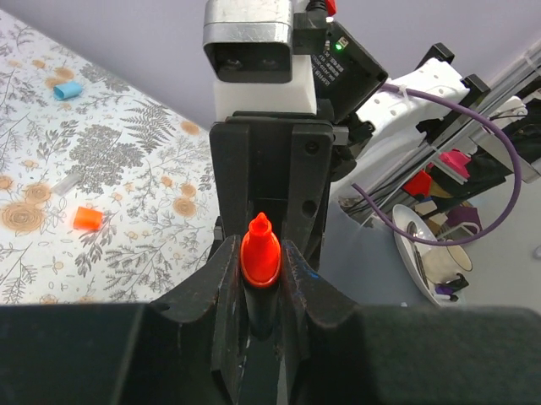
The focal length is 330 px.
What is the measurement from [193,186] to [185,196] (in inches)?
1.31

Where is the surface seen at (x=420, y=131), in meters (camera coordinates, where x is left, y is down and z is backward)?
(-0.221, -0.105, -0.465)

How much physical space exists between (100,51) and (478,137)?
0.79 meters

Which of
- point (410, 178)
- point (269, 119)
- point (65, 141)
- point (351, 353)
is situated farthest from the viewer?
point (410, 178)

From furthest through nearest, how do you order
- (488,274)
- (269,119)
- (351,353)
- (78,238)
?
(488,274), (78,238), (269,119), (351,353)

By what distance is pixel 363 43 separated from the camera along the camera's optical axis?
594mm

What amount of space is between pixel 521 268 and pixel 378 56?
2144mm

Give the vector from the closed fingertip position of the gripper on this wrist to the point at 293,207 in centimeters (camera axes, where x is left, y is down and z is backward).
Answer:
(-1.8, -1.7, -3.1)

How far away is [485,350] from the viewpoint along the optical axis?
0.101ft

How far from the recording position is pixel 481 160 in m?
1.46

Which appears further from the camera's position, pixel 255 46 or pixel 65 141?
pixel 65 141

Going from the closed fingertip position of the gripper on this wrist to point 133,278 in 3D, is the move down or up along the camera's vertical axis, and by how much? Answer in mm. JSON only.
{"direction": "down", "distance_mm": 75}

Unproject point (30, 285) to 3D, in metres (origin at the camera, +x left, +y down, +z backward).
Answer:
(0.253, 0.087, -0.355)

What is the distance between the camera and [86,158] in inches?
19.58

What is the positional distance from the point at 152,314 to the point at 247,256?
0.297 feet

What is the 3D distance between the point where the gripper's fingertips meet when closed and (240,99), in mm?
87

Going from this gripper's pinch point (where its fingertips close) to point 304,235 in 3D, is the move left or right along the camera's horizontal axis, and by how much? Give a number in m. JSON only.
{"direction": "right", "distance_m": 0.023}

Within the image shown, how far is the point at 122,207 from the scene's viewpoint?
478 millimetres

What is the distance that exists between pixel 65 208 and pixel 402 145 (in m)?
0.47

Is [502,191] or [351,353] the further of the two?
[502,191]

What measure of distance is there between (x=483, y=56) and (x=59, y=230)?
734 millimetres

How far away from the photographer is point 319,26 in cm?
14.8

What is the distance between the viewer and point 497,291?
2.10 meters

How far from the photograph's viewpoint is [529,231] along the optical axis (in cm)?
217.2

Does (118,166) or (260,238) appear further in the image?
(118,166)

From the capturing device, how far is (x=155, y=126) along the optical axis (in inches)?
24.67

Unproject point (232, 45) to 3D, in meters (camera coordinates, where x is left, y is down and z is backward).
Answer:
(0.014, -0.072, -0.149)
